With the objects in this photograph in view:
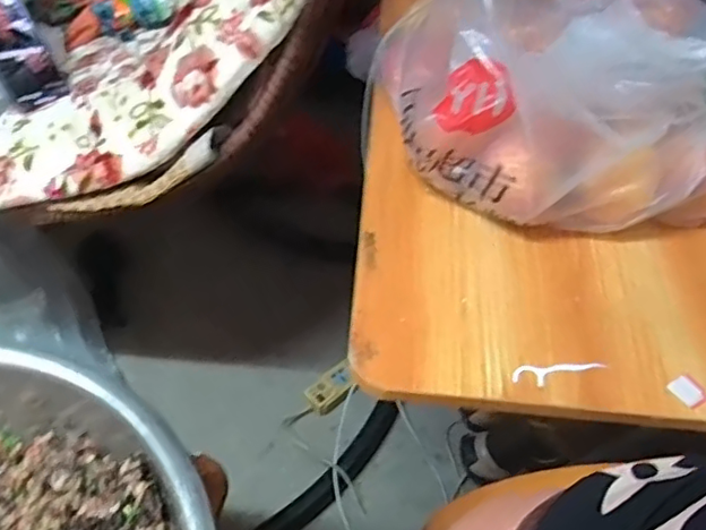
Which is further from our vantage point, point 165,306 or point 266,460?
point 165,306

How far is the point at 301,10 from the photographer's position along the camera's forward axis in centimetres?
60.7

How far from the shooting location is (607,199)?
524 mm

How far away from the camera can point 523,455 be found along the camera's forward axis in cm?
94.9

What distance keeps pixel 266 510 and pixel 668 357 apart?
2.472 ft

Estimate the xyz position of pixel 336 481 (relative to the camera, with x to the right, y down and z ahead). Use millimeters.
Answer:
(-27, 361, 1041)

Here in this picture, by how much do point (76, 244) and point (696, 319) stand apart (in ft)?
3.51

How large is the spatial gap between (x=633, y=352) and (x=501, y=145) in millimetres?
197

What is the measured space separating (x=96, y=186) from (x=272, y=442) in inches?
22.77

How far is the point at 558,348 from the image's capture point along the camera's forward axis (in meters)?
0.48

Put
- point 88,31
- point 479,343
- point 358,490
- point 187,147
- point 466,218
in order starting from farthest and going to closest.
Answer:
point 358,490 > point 88,31 > point 187,147 > point 466,218 > point 479,343

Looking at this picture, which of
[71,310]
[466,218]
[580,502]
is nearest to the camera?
[580,502]

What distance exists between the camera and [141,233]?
130.8cm

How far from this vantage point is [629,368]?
46.8 centimetres

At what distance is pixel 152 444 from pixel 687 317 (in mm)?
429

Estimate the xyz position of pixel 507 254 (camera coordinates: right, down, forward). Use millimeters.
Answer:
(132, -9, 538)

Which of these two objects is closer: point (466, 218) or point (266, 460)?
point (466, 218)

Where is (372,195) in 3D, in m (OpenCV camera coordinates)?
(0.019, -0.063, 0.585)

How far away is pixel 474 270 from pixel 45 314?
3.017ft

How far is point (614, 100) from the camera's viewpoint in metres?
0.49

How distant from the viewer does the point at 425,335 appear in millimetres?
471

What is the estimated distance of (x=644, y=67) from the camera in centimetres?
50.7

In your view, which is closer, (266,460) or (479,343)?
(479,343)
